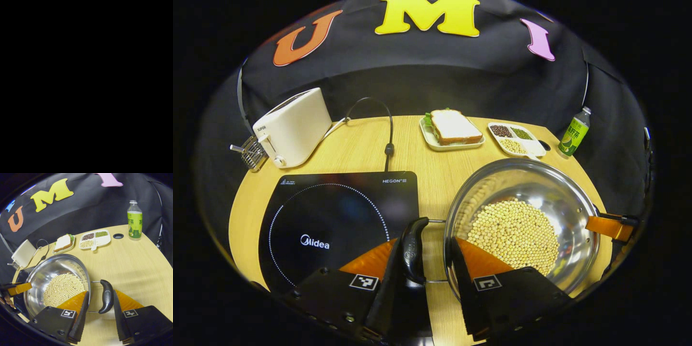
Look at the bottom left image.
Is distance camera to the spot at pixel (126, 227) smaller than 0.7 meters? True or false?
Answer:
true
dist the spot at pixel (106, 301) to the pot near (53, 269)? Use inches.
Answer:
9.1 inches
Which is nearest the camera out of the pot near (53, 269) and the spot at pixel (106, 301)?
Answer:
the spot at pixel (106, 301)
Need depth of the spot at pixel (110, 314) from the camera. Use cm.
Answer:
14.3 centimeters
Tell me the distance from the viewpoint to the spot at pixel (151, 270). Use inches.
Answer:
6.8 inches
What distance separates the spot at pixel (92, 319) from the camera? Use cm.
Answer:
14.8 centimeters
